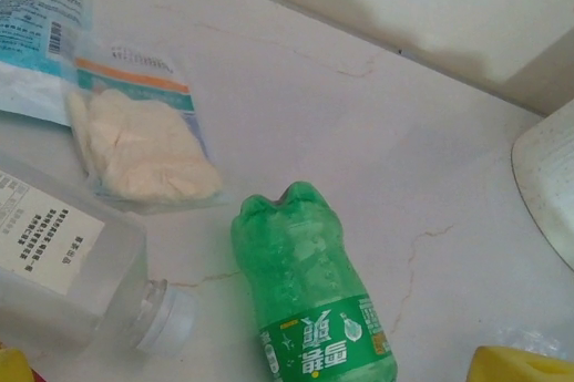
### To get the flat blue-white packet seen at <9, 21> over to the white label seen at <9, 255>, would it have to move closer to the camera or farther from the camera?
Closer

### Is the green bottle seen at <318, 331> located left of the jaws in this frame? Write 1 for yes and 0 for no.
0

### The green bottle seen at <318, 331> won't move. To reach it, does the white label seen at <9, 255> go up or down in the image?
Down

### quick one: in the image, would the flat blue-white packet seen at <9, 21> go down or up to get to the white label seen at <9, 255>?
Down

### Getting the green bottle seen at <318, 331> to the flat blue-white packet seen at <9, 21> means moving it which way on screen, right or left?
Left

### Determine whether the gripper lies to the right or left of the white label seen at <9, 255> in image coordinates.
Right

